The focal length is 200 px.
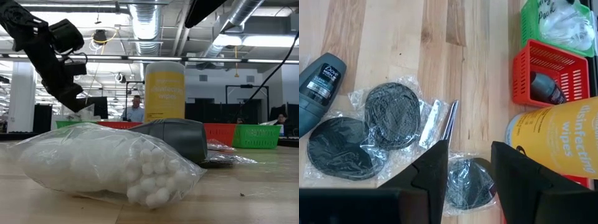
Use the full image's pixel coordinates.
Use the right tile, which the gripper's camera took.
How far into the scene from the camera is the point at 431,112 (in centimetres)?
31.3

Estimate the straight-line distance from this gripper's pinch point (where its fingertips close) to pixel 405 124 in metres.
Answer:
0.190

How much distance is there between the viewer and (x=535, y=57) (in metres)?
0.388

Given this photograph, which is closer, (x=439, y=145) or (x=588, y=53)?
(x=439, y=145)

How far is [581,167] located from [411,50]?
0.286 metres

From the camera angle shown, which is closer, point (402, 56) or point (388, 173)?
point (388, 173)

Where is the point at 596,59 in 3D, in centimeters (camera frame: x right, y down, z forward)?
(34.1, -12.1, 45.9)

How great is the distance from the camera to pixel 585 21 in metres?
0.396

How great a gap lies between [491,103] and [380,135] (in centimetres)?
19.9

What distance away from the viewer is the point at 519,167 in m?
0.073

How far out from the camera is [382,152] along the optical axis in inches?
10.59

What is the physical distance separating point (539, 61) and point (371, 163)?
0.355 metres

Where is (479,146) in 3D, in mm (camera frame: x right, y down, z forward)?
(52, 58, 340)

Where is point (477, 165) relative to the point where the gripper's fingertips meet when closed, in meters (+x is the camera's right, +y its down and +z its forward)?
(0.034, 0.066, 0.214)

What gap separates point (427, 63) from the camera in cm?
32.8

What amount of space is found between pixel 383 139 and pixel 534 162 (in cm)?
22.3

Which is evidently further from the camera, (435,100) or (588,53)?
(588,53)

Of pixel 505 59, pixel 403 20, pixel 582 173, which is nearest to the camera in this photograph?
pixel 582 173

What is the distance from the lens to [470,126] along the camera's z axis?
0.339 meters

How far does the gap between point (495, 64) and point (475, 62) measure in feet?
0.141

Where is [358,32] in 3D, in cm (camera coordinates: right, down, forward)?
(-13.1, -11.5, 29.4)

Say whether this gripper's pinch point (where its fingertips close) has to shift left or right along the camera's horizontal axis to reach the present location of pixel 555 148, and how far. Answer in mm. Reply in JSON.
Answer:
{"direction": "right", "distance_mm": 129}

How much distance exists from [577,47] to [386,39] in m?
0.363

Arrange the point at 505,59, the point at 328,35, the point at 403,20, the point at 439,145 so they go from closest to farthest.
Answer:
1. the point at 439,145
2. the point at 328,35
3. the point at 403,20
4. the point at 505,59

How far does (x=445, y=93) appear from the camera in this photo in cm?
33.1

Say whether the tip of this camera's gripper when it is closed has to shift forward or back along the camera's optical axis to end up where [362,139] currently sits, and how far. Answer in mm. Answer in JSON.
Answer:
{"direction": "forward", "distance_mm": 154}

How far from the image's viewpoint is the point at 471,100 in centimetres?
34.8
